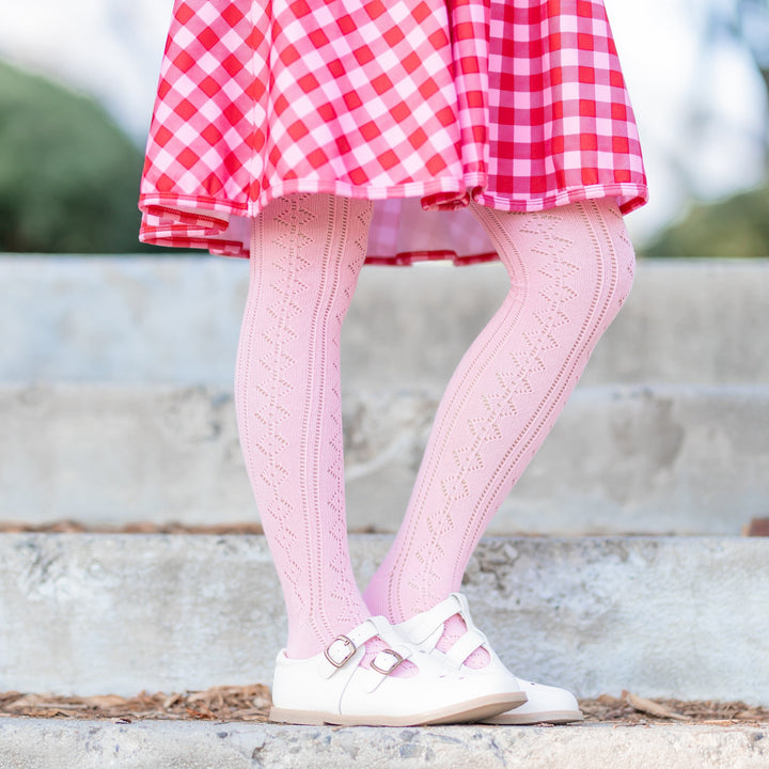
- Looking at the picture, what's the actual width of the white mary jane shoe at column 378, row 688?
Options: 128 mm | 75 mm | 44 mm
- 75 mm
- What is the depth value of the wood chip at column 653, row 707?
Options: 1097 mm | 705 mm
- 1097 mm
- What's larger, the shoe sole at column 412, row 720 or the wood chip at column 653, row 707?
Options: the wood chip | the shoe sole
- the shoe sole
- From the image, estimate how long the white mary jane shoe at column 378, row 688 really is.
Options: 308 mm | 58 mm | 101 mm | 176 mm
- 176 mm
